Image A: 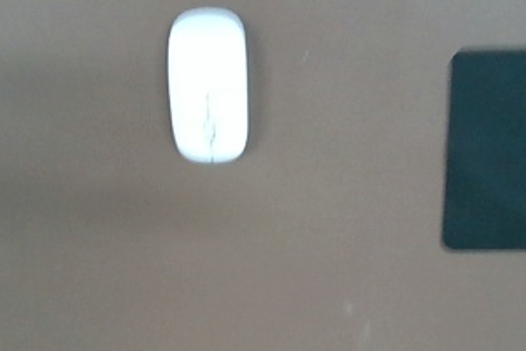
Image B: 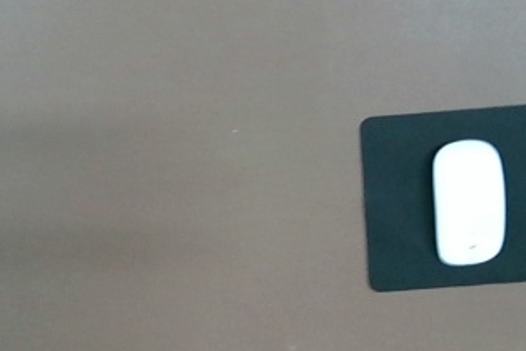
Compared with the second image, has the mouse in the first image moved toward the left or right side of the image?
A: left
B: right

A

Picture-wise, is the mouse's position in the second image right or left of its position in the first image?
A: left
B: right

B

